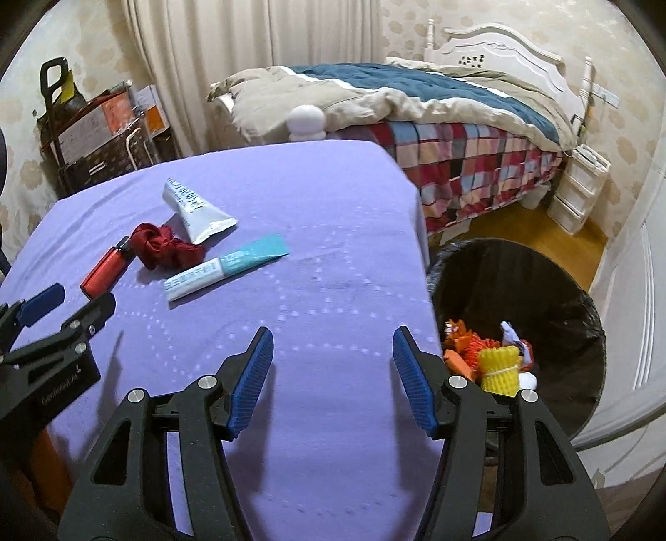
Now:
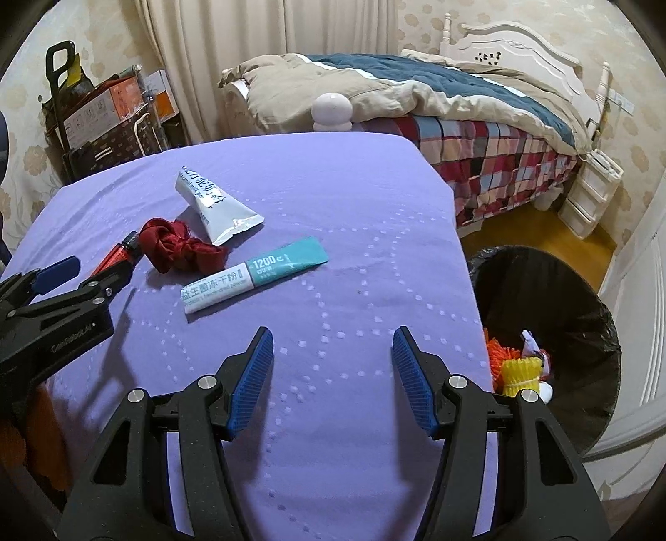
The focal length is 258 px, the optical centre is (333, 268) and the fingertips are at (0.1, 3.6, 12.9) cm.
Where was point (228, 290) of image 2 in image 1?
[203, 280]
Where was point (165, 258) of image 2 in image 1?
[153, 257]
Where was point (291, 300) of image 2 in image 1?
[255, 287]
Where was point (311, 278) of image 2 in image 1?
[274, 268]
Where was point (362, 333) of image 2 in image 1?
[314, 312]
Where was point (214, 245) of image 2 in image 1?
[193, 244]
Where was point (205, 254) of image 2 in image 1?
[185, 250]
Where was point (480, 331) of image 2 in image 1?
[429, 310]
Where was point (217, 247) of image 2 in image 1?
[195, 245]
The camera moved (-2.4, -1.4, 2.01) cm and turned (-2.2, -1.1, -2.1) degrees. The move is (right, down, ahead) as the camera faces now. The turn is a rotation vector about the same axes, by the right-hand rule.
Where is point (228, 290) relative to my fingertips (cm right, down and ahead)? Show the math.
Match in image 1: (203, 280)
Lens distortion: small
Corrected for the turn = (203, 280) rotated by (2.2, 1.1, 2.1) degrees = (209, 265)
Disparity in y = 265 - 290 = -25 px
Pixels from centre = 265 - 268 = -3 px
Depth = (focal length · move down - pixels from centre · move ahead) / disparity = (258 · (-1.4) - (-3) · 2.01) / (-25) = (-361.2 - (-6.03)) / (-25) = -355.17 / (-25) = 14.2 cm
Right of the camera ≈ -6.2 cm
Down from the camera ≈ 1.3 cm
From the fingertips = (right, down, depth) - fingertips = (-6.2, 1.3, 14.2) - (0.1, 3.6, 12.9) = (-6.3, -2.3, 1.3) cm
Between the fingers? no
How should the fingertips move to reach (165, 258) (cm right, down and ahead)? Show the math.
Match in image 1: (153, 257)
Lens distortion: too large to triangulate
Depth ≈ 14.5 cm
Right of the camera ≈ -11.2 cm
Down from the camera ≈ -0.7 cm
From the fingertips = (right, down, depth) - fingertips = (-11.2, -0.7, 14.5) - (0.1, 3.6, 12.9) = (-11.3, -4.3, 1.6) cm
Between the fingers? no
